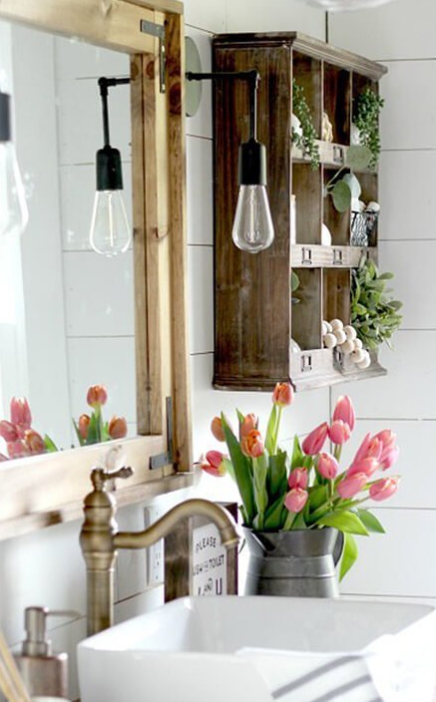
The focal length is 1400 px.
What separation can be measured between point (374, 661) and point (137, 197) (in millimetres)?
878

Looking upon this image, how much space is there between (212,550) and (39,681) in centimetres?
75

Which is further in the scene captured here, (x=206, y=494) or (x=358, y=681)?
(x=206, y=494)

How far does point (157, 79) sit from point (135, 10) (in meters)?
0.12

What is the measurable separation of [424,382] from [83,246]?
4.41 ft

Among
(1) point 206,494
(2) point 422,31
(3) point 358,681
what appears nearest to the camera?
(3) point 358,681

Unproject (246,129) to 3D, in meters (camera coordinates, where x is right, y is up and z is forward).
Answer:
(0.05, 0.41, 2.56)

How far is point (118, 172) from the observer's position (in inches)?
84.3

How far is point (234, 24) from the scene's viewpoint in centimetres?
265

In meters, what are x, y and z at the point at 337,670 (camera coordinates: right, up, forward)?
(0.14, -0.38, 1.66)

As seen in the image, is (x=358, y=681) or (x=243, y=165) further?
(x=243, y=165)

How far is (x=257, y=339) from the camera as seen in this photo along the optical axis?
258 cm

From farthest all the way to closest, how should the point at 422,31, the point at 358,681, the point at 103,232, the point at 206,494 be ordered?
the point at 422,31
the point at 206,494
the point at 103,232
the point at 358,681

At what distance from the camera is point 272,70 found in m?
2.55

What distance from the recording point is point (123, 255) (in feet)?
7.14

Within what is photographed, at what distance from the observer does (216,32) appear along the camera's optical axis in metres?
2.58

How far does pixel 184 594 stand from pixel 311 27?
141 centimetres

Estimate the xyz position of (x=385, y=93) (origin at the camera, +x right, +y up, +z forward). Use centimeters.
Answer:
(39, 59, 321)

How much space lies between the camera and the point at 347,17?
10.5ft

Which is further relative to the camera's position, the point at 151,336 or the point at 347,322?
the point at 347,322

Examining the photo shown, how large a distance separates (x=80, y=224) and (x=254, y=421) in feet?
1.60

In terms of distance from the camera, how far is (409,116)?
10.5 ft

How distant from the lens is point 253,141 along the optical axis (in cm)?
232
